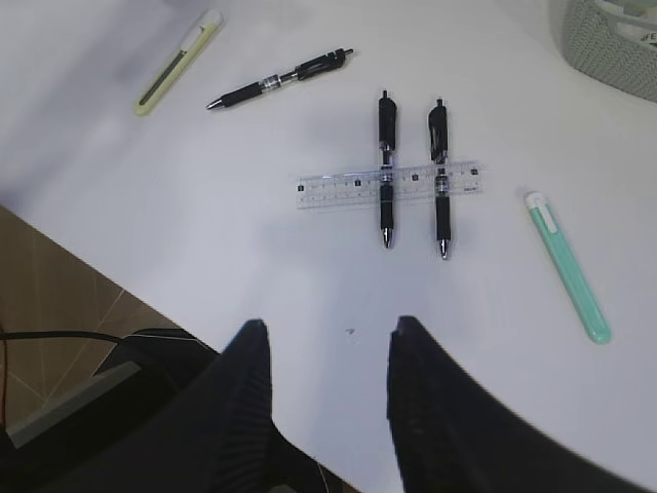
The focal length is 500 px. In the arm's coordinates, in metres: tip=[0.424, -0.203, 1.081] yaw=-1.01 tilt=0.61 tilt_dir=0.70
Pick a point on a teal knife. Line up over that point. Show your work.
Teal knife: at (567, 265)
Where the gripper would land: (354, 321)
Error right in the picture ~ 0.170 m
Error up in the picture ~ 0.043 m
Picture right, in the arm's axes = (cos(yaw), sin(yaw)) = (cos(-1.01), sin(-1.01)) = (0.532, -0.847)
Picture up, in the arm's axes = (-sin(yaw), cos(yaw)) = (0.847, 0.532)
Move = error right * picture right + error up * picture up = 0.170 * (0.532, -0.847) + 0.043 * (0.847, 0.532) = (0.127, -0.121) m
Goal = tip + move = (0.424, -0.203) + (0.127, -0.121) = (0.551, -0.324) m
Distance to move = sqrt(0.127**2 + (-0.121)**2) = 0.175 m
Lined up to begin with (within 0.02 m)? 0.175 >= 0.02, so no
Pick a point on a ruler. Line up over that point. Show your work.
Ruler: at (387, 185)
Where the gripper would land: (354, 321)
Error right in the picture ~ 0.030 m
Error up in the picture ~ 0.116 m
Picture right, in the arm's axes = (cos(yaw), sin(yaw)) = (cos(-1.01), sin(-1.01)) = (0.532, -0.847)
Picture up, in the arm's axes = (-sin(yaw), cos(yaw)) = (0.847, 0.532)
Move = error right * picture right + error up * picture up = 0.030 * (0.532, -0.847) + 0.116 * (0.847, 0.532) = (0.114, 0.036) m
Goal = tip + move = (0.424, -0.203) + (0.114, 0.036) = (0.538, -0.167) m
Distance to move = sqrt(0.114**2 + 0.036**2) = 0.120 m
Lined up to begin with (within 0.02 m)? 0.120 >= 0.02, so no
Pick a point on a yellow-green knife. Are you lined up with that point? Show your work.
Yellow-green knife: at (176, 62)
Where the gripper would land: (354, 321)
Error right in the picture ~ -0.169 m
Error up in the picture ~ 0.248 m
Picture right, in the arm's axes = (cos(yaw), sin(yaw)) = (cos(-1.01), sin(-1.01)) = (0.532, -0.847)
Picture up, in the arm's axes = (-sin(yaw), cos(yaw)) = (0.847, 0.532)
Move = error right * picture right + error up * picture up = -0.169 * (0.532, -0.847) + 0.248 * (0.847, 0.532) = (0.120, 0.275) m
Goal = tip + move = (0.424, -0.203) + (0.120, 0.275) = (0.544, 0.072) m
Distance to move = sqrt(0.120**2 + 0.275**2) = 0.300 m
Lined up (within 0.02 m)? 0.300 >= 0.02, so no
